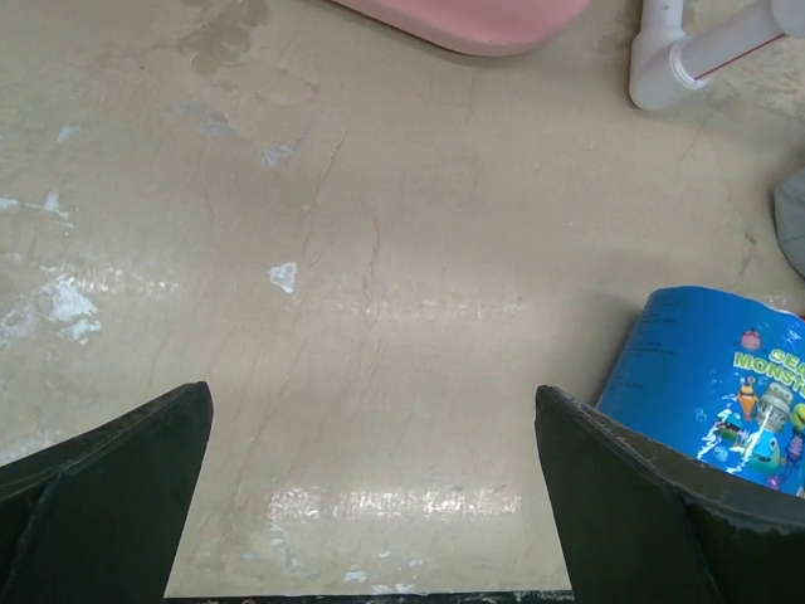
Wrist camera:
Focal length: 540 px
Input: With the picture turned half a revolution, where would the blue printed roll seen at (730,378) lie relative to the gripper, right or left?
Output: Left.
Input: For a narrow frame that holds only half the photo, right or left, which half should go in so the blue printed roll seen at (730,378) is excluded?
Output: Left.
